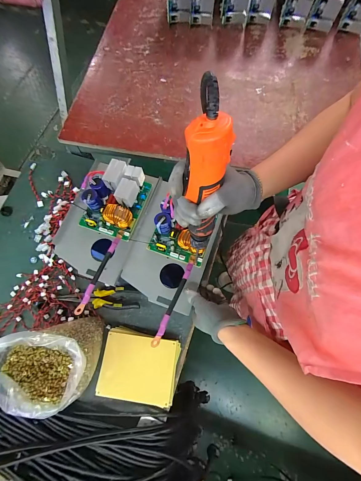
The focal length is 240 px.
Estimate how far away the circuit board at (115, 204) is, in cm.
53.6
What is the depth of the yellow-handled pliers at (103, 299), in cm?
58.1
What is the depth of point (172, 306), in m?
0.470
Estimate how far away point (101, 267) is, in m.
0.491
